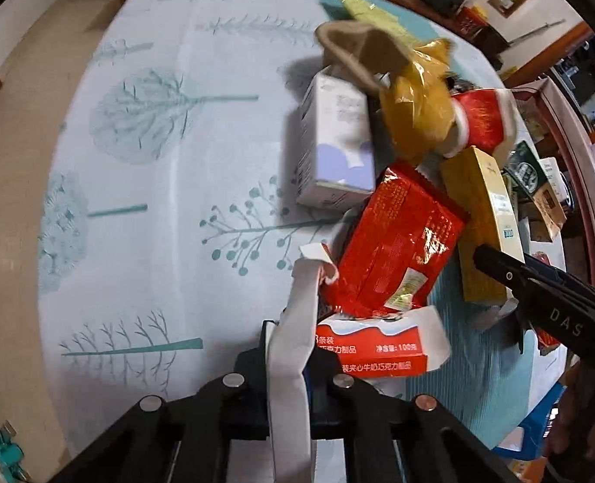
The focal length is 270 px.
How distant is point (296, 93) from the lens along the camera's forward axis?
0.627ft

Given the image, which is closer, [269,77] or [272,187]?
[272,187]

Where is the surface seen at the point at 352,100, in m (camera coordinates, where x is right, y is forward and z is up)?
(0.039, 0.164, 0.098)

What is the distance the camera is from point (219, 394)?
68mm

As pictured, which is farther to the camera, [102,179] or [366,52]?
[366,52]

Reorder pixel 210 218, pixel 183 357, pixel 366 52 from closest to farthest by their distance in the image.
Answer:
pixel 183 357 → pixel 210 218 → pixel 366 52

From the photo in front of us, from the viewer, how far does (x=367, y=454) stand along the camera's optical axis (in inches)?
1.88

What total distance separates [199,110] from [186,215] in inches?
3.21

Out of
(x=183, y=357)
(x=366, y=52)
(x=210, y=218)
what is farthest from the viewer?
(x=366, y=52)

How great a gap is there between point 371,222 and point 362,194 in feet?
0.06

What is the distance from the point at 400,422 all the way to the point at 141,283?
5.66 inches

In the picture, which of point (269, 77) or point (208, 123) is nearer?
point (208, 123)

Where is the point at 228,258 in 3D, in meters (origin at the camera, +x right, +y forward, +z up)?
(-0.039, 0.150, -0.010)

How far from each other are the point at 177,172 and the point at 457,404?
0.933 feet

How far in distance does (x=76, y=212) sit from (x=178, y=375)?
0.404 feet

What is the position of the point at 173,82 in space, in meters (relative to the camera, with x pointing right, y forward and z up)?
(-0.094, 0.167, 0.127)

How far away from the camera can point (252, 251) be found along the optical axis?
155 millimetres

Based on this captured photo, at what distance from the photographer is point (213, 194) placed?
0.16 meters

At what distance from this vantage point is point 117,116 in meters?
0.15

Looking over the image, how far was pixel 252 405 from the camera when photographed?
0.07 metres

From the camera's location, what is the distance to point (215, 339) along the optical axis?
0.452ft

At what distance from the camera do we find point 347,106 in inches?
6.37

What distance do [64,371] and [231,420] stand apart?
0.454ft
